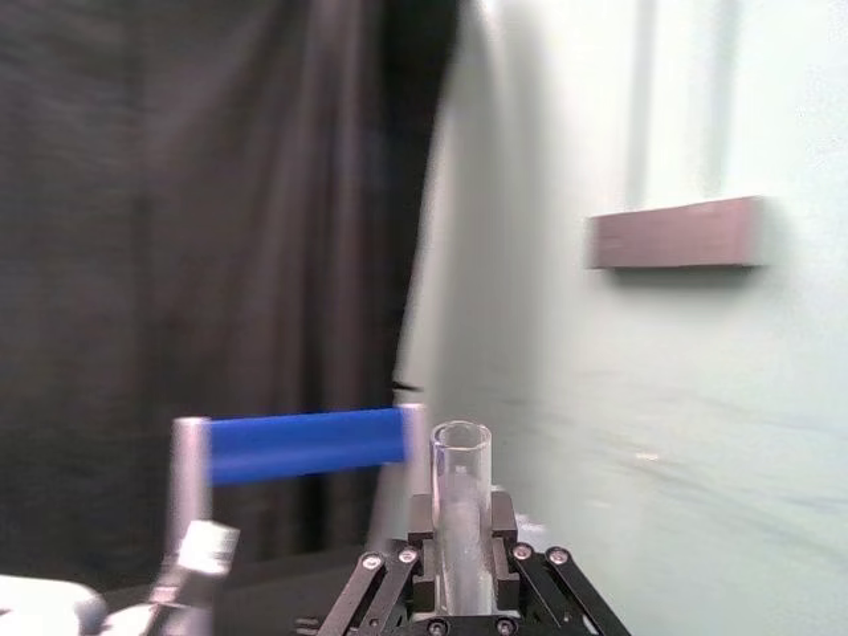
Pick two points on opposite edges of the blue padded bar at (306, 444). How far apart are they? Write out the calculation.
True span ~ 6.7 cm
Edge pixels: (304, 415), (308, 473)
Span in pixels = sqrt((308 - 304)**2 + (473 - 415)**2) = 58 px
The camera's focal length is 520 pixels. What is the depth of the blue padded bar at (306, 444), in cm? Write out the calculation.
Distance from the camera = focal length * true span / span in pixels = 520 * 6.7 / 58 = 60.1 cm
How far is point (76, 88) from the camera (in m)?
1.10
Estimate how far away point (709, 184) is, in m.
0.79
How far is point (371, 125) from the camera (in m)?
1.15
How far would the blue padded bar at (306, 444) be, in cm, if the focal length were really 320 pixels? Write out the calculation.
Distance from the camera = focal length * true span / span in pixels = 320 * 6.7 / 58 = 37.0 cm
